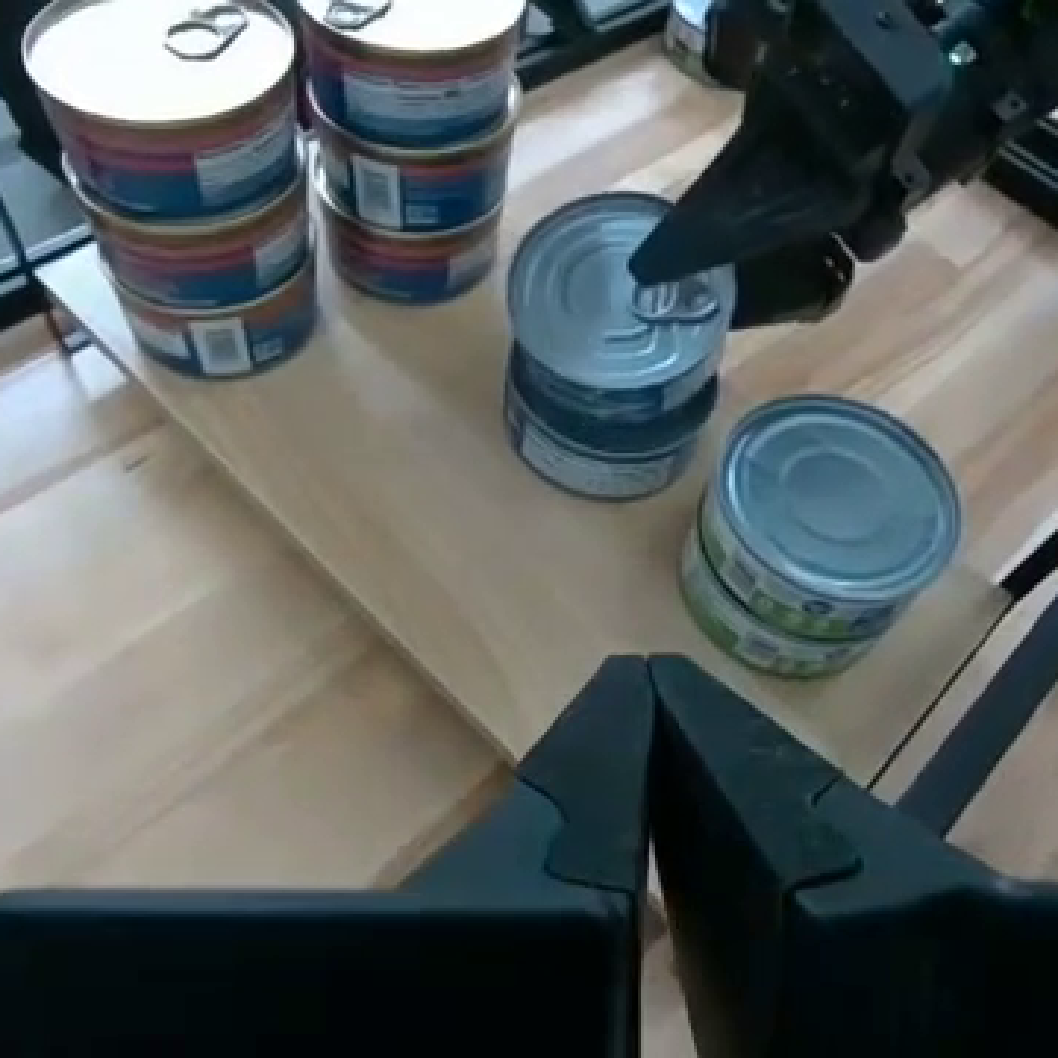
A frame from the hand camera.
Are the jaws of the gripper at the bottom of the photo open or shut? Shut at the tips
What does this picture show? A black robotic gripper reaches for stacked tins on a wooden board, with another black gripper in the foreground.
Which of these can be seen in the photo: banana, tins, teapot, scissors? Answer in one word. Tins
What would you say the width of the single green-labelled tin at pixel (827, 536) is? 0.084 meters
